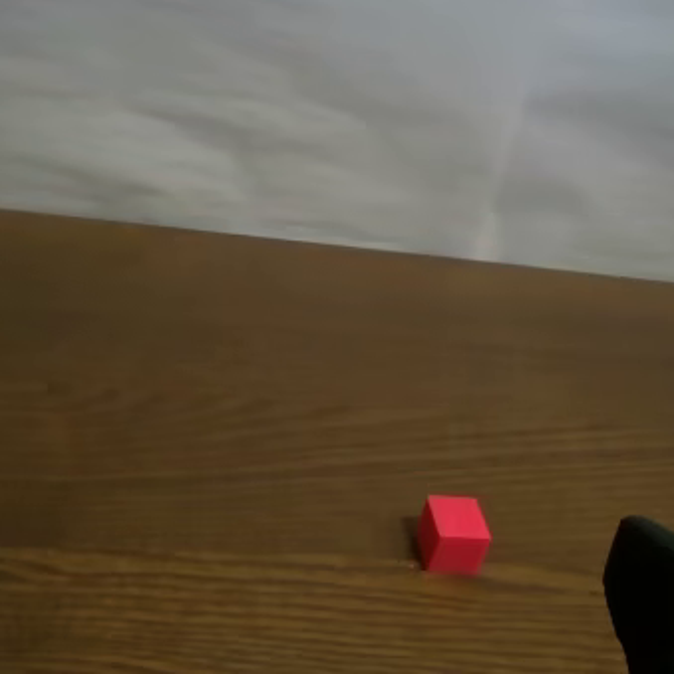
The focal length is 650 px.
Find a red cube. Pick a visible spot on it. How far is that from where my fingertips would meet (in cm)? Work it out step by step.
Where the fingertips would meet: at (289, 556), depth ~ 9.6 cm
Red cube: at (454, 537), depth ~ 30.4 cm
Ahead = object depth - fingertip depth = 30.4 - 9.6 = 20.8 cm
Right of the fingertips ~ 7.8 cm
Down from the fingertips ~ 6.8 cm
Straight-line distance = sqrt(ahead**2 + right**2 + down**2) = sqrt(20.8**2 + 7.8**2 + 6.8**2) = 23.2 cm
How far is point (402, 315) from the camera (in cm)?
54.5
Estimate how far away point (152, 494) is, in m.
0.333
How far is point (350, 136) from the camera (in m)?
0.606
